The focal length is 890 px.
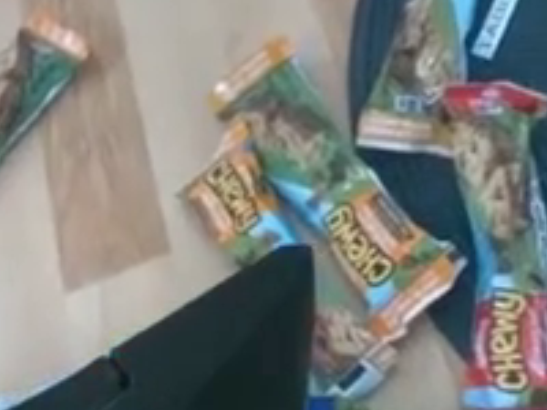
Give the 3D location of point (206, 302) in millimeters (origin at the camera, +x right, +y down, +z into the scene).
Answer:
(-6, 9, 92)

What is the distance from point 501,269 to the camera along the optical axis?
30.0 cm

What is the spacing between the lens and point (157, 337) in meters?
0.084

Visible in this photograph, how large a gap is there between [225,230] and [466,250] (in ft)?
0.300

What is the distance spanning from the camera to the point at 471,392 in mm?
292

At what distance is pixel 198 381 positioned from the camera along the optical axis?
7.4cm

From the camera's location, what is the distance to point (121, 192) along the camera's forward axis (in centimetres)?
39.2

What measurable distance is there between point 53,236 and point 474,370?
0.190 meters

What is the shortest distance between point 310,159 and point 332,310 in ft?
0.198

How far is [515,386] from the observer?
28.6 cm

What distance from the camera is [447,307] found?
326 millimetres

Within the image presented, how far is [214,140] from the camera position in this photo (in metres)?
0.387

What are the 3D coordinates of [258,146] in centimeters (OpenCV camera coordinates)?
(-0.5, -2.4, 36.3)

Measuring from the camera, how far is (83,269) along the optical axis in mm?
384

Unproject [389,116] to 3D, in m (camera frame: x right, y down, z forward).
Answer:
(0.046, -0.035, 0.343)

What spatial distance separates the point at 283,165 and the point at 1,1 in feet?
0.627
